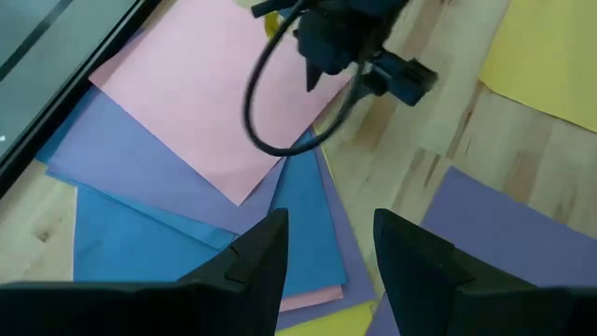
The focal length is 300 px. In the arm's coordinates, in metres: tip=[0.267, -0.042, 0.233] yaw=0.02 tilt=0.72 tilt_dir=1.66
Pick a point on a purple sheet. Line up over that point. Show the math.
Purple sheet: pixel (110, 157)
Where the gripper would land: (323, 265)
Gap right in the image: about -0.279 m
Gap up in the image: about 0.138 m
Image right, in the arm's axes = (cos(yaw), sin(yaw)) = (cos(0.02), sin(0.02)) = (1.000, 0.020)
Image up, in the arm's axes = (-sin(yaw), cos(yaw)) = (-0.020, 1.000)
Move = gap right * image right + gap up * image up = -0.279 * (1.000, 0.020) + 0.138 * (-0.020, 1.000) = (-0.282, 0.132) m
Target = tip + move = (0.267, -0.042) + (-0.282, 0.132) = (-0.015, 0.090) m
Length of the move = sqrt((-0.282)^2 + 0.132^2) = 0.311 m
Lined up before moving (within 0.02 m)? 0.311 >= 0.02, so no
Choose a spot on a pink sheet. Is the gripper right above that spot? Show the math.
Pink sheet: pixel (177, 80)
Where the gripper would land: (323, 265)
Gap right in the image: about -0.201 m
Gap up in the image: about 0.251 m
Image right, in the arm's axes = (cos(yaw), sin(yaw)) = (cos(0.02), sin(0.02)) = (1.000, 0.020)
Image up, in the arm's axes = (-sin(yaw), cos(yaw)) = (-0.020, 1.000)
Move = gap right * image right + gap up * image up = -0.201 * (1.000, 0.020) + 0.251 * (-0.020, 1.000) = (-0.206, 0.247) m
Target = tip + move = (0.267, -0.042) + (-0.206, 0.247) = (0.061, 0.205) m
Length of the move = sqrt((-0.206)^2 + 0.247^2) = 0.322 m
Lined up (within 0.02 m)? 0.322 >= 0.02, so no
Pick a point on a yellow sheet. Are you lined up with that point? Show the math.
Yellow sheet: pixel (539, 68)
Where the gripper would land: (323, 265)
Gap right in the image: about 0.286 m
Gap up in the image: about 0.241 m
Image right, in the arm's axes = (cos(yaw), sin(yaw)) = (cos(0.02), sin(0.02)) = (1.000, 0.020)
Image up, in the arm's axes = (-sin(yaw), cos(yaw)) = (-0.020, 1.000)
Move = gap right * image right + gap up * image up = 0.286 * (1.000, 0.020) + 0.241 * (-0.020, 1.000) = (0.281, 0.247) m
Target = tip + move = (0.267, -0.042) + (0.281, 0.247) = (0.548, 0.205) m
Length of the move = sqrt(0.281^2 + 0.247^2) = 0.374 m
Lined up (within 0.02 m)? 0.374 >= 0.02, so no
